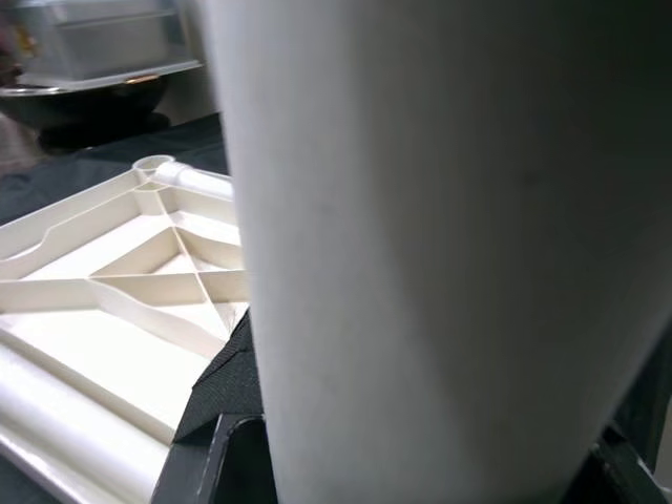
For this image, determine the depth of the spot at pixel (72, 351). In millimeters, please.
275
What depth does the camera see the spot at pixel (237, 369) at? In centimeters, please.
7
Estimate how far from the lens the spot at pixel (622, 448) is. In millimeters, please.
64
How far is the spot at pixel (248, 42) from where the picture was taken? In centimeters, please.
4
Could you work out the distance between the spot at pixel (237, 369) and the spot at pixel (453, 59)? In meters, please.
0.06
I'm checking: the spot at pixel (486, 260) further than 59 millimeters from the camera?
No
